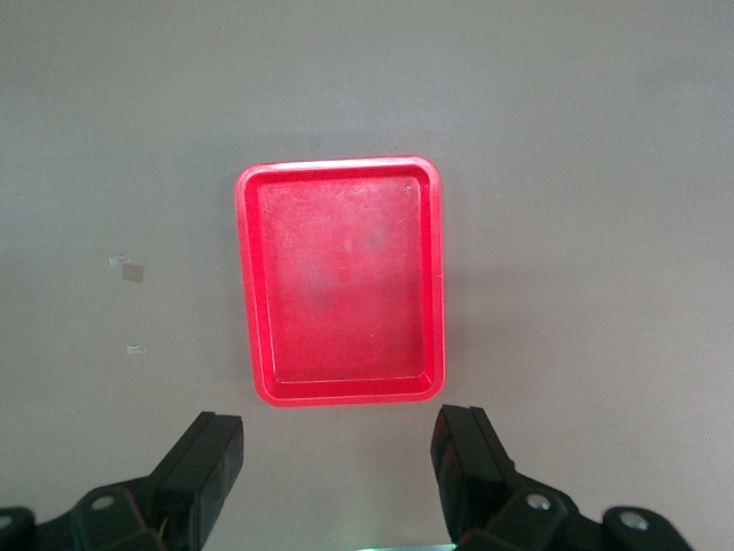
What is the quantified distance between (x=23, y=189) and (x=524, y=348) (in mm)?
728

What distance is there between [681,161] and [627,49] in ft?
0.529

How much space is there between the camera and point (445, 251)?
0.607 metres

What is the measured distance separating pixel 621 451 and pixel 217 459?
683 mm

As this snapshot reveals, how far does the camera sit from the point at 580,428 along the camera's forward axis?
25.66 inches

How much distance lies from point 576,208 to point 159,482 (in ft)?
1.928

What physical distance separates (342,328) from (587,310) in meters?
0.345

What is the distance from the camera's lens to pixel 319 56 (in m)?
0.565

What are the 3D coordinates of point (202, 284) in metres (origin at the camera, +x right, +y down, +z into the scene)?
(-0.235, 0.010, 0.621)

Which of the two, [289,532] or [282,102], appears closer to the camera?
[282,102]

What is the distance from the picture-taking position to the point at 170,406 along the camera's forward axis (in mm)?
655

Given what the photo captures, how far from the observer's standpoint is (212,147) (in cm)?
58.7

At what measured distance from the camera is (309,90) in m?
0.572

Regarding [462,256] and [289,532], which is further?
[289,532]

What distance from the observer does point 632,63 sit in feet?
1.838

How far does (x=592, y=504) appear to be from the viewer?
676 millimetres

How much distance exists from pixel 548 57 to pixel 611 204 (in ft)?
0.685

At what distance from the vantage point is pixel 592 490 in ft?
2.199

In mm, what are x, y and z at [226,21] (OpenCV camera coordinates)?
(-182, -325, 559)

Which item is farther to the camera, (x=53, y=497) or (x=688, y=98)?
(x=53, y=497)

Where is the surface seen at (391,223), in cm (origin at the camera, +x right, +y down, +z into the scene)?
(2.9, -7.3, 60.0)
